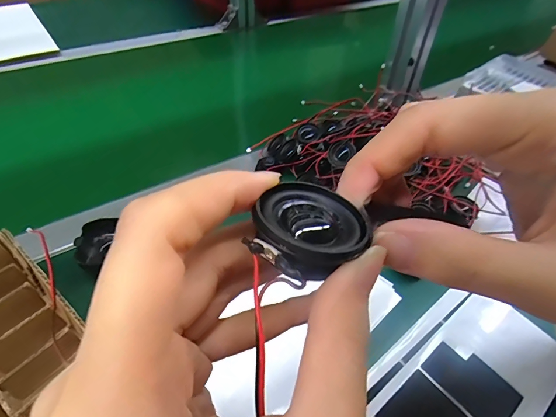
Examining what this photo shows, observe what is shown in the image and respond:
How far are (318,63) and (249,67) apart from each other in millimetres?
186

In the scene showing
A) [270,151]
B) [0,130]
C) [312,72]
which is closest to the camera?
[270,151]

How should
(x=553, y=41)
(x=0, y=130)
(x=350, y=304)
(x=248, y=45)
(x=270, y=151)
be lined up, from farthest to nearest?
(x=0, y=130) → (x=248, y=45) → (x=553, y=41) → (x=270, y=151) → (x=350, y=304)

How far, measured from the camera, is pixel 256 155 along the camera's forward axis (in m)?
0.439

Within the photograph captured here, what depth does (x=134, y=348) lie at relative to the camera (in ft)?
0.194

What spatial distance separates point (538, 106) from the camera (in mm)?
85

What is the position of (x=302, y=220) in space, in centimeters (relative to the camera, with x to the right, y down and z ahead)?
(0.7, 0.3, 9.4)

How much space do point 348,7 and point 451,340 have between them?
0.879 metres

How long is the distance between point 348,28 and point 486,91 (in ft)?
1.877

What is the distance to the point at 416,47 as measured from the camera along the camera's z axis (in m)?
0.450

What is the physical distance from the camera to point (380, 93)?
49.2 centimetres

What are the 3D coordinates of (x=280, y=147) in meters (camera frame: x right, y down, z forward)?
(0.002, -0.072, 0.408)

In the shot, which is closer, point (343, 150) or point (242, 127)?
point (343, 150)

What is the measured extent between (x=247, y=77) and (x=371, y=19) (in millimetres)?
357

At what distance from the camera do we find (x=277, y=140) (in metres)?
0.428

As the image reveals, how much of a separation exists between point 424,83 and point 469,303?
0.710m

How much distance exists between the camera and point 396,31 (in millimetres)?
457

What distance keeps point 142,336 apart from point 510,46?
2.957ft

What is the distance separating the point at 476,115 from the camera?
0.091m

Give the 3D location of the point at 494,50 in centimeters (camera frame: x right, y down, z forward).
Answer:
(46.4, -33.9, 74.4)

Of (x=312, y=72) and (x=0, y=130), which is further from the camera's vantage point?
(x=0, y=130)

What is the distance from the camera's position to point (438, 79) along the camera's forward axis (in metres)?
0.829

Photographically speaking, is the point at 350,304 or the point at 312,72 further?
the point at 312,72
